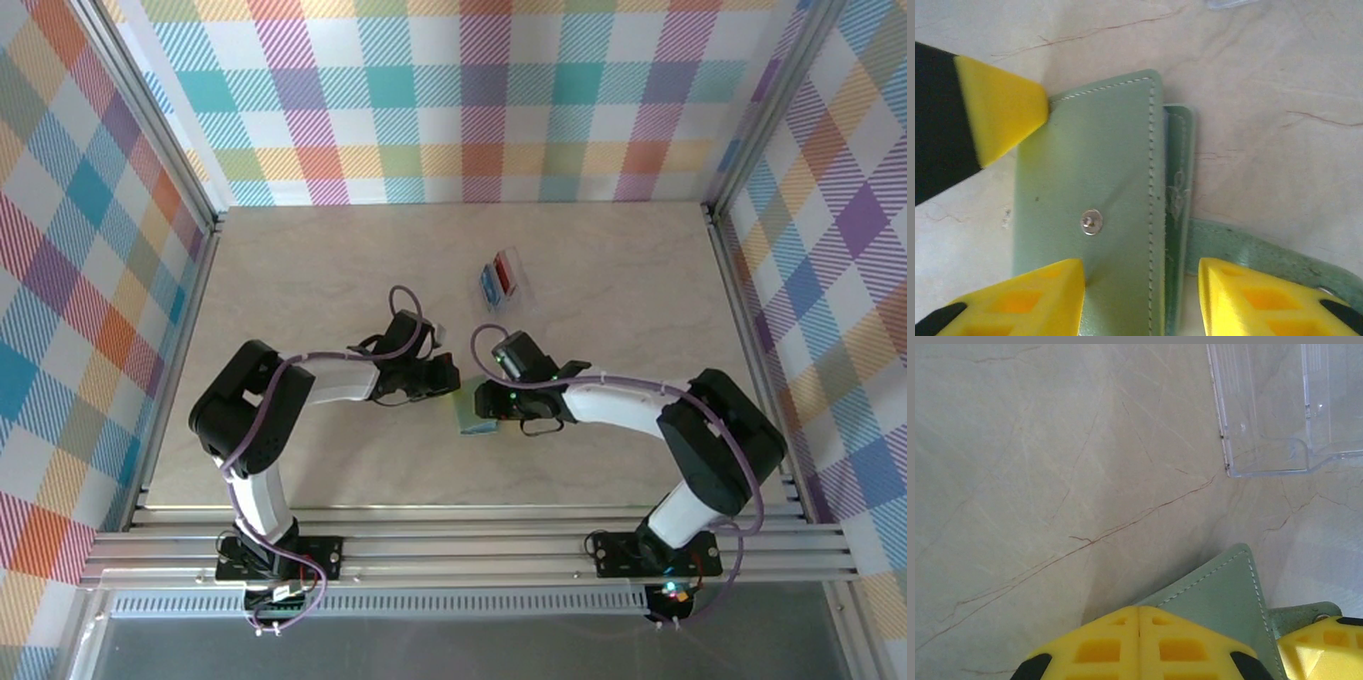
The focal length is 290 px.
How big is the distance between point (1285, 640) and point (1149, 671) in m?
0.115

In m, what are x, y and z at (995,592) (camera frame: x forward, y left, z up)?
(0.072, 0.037, -0.021)

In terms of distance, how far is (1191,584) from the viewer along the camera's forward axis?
100 mm

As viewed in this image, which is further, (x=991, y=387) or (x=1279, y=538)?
(x=1279, y=538)

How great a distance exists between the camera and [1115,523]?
0.093 meters

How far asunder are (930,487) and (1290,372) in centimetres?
16.8

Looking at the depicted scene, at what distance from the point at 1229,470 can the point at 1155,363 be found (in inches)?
2.21

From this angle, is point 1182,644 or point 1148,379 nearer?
point 1182,644

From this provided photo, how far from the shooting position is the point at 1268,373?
13.8 centimetres

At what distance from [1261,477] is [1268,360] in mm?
56

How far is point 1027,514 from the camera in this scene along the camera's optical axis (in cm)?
7.6

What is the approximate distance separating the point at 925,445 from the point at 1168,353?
79 millimetres

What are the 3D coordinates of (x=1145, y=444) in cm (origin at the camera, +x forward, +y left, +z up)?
(9.7, -0.2, 2.3)

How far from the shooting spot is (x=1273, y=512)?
15.7 centimetres

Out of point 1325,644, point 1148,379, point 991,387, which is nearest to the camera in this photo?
point 991,387

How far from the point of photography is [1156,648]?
6.5 centimetres

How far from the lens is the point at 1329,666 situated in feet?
0.428

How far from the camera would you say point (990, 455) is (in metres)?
0.068

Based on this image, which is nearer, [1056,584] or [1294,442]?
[1056,584]

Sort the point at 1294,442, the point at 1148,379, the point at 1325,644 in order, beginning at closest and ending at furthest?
the point at 1148,379
the point at 1325,644
the point at 1294,442

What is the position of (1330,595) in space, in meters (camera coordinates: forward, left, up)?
(0.233, -0.157, -0.069)

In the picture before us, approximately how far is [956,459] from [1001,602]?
37mm

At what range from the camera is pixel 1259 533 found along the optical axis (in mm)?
151
